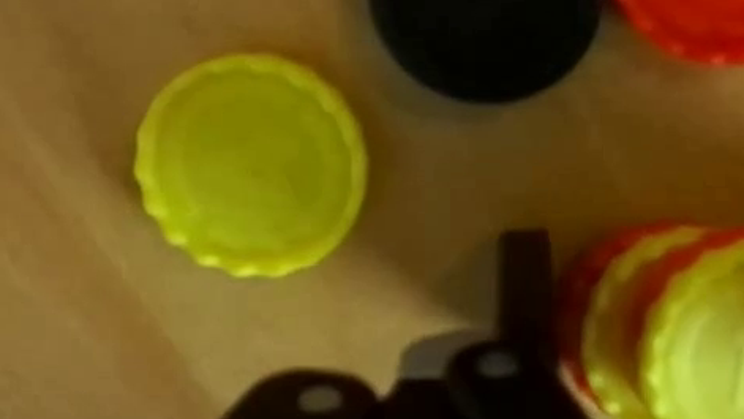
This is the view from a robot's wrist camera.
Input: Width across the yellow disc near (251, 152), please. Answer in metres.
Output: 0.032
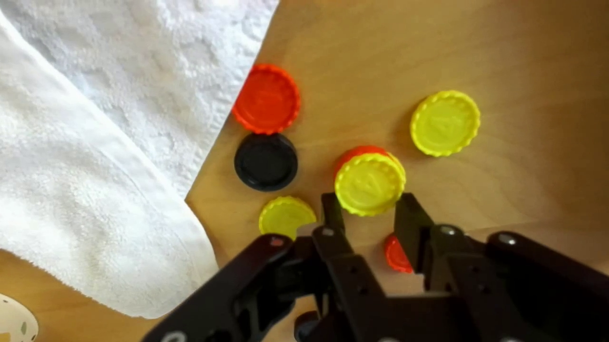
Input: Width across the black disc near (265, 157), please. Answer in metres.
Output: 0.031
